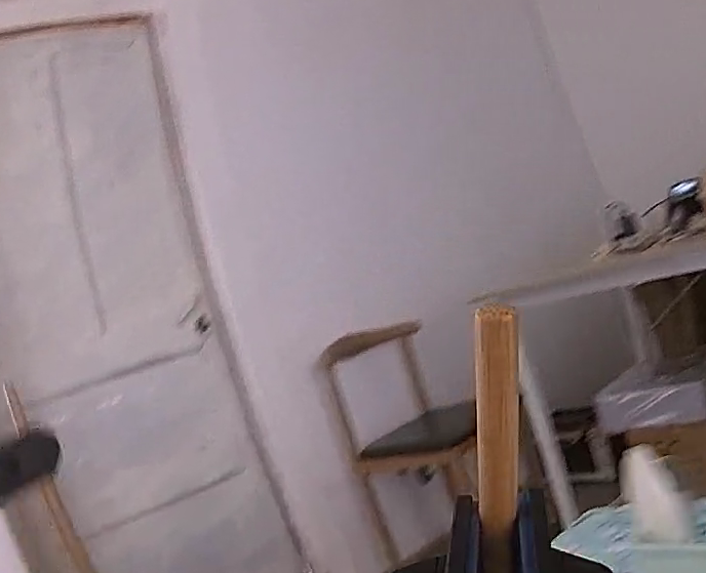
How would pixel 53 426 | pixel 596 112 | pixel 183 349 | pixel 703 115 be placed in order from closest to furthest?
1. pixel 53 426
2. pixel 183 349
3. pixel 703 115
4. pixel 596 112

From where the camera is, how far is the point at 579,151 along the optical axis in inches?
105.62

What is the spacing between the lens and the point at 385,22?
2266 millimetres

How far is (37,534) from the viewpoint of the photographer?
5.032ft

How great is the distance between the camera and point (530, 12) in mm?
2723

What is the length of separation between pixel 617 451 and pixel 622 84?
1.548 m

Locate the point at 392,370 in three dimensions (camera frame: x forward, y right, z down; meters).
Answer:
(1.943, 0.121, 0.259)

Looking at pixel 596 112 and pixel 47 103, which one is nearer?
pixel 47 103

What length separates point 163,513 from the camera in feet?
5.721

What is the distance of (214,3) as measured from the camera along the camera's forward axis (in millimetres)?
1929

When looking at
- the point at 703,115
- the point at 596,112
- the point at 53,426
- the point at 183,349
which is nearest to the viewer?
the point at 53,426

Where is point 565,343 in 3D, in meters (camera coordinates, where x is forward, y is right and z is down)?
(2.366, 0.830, 0.220)

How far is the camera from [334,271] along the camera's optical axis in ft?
6.399

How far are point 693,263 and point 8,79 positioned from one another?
198.5 centimetres

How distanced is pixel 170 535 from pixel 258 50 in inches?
60.12

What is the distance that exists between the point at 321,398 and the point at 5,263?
3.410 feet

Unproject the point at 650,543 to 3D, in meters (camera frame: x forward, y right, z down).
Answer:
(0.251, 0.135, 0.119)

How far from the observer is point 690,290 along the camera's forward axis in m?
1.777

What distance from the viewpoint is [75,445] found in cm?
166.1

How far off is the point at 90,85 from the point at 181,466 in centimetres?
123.3

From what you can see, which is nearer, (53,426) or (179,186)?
(53,426)

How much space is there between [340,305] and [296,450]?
17.87 inches

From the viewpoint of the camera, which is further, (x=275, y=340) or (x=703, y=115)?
(x=703, y=115)
